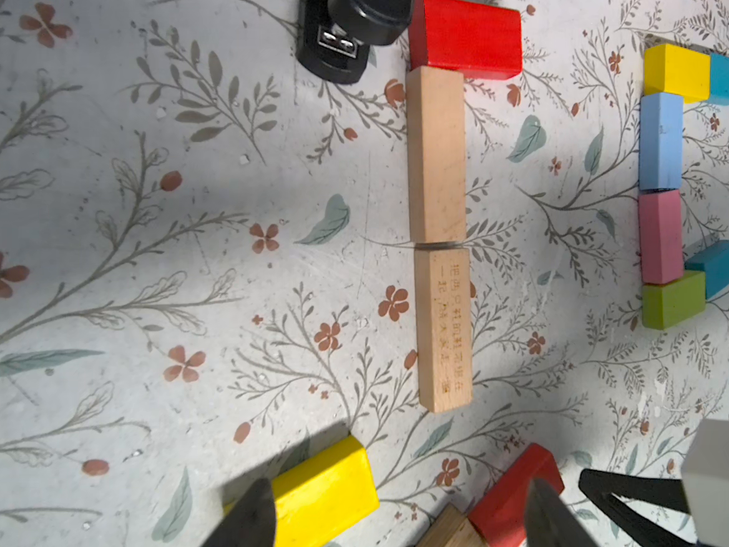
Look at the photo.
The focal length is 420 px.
<question>For a two-finger grasp, how wide is the plain wood block at x=434, y=87?</question>
<answer>I'd estimate 2.8 centimetres.</answer>
<question>Guess how far the green block at x=675, y=301 is from the lens.</question>
<answer>30.6 centimetres.</answer>
<question>how far is it the plain wood block at x=434, y=87 to the green block at x=675, y=301</question>
<answer>Estimated: 24.1 centimetres.</answer>
